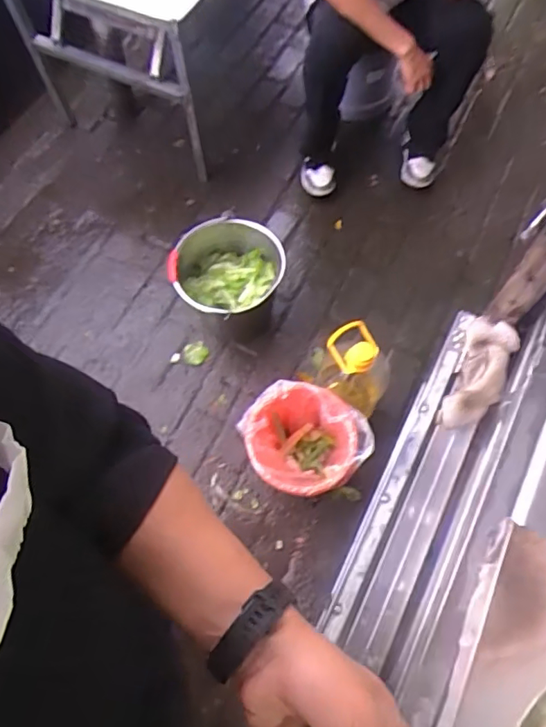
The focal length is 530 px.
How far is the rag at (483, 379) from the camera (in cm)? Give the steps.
Opposite edges: (497, 321), (461, 427)
True size ≈ 16.7 cm
Size in the image = √((497 - 461)² + (427 - 321)²) = 112 px
Distance = focal length × true size / size in the image = 530 × 16.7 / 112 = 79.0 cm
